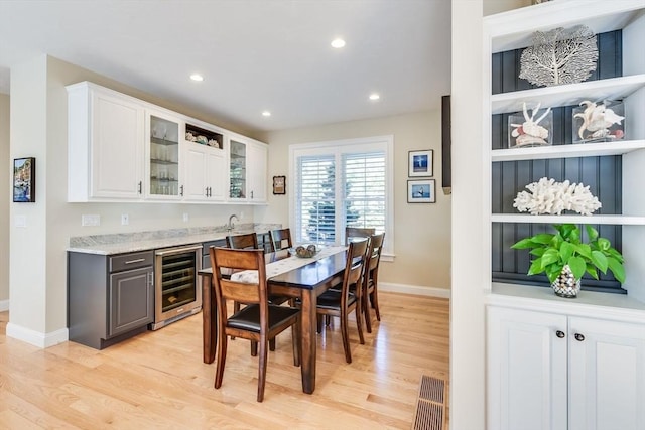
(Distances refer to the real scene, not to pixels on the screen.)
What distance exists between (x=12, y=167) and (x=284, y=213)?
3.35m

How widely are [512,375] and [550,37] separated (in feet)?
5.24

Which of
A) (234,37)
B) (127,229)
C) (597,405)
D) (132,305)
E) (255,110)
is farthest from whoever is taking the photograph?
(255,110)

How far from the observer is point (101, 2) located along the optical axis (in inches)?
81.0

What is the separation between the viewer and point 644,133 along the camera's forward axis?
4.51ft

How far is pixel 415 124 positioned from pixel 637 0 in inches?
125

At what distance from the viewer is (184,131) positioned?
386 cm

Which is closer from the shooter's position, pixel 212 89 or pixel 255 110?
pixel 212 89

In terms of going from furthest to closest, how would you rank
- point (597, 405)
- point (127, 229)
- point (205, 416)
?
1. point (127, 229)
2. point (205, 416)
3. point (597, 405)

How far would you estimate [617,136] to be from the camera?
140 cm

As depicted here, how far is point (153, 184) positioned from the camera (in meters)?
3.51

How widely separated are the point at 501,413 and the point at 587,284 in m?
0.80

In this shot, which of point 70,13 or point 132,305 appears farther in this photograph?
point 132,305

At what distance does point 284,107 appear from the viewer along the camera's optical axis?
13.7 ft

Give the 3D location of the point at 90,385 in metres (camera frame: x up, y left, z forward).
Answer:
(-1.21, 1.64, 2.19)

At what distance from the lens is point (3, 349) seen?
2740 mm

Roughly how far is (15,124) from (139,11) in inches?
79.1

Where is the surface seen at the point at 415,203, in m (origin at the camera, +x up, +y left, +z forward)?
(0.16, -1.34, 4.47)

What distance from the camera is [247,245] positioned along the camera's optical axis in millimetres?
3184

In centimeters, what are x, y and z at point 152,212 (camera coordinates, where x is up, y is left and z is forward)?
(2, 210, 383)

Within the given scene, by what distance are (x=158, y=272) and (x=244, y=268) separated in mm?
1708

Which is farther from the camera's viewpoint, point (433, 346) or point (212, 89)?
point (212, 89)

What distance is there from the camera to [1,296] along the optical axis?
3.74 meters
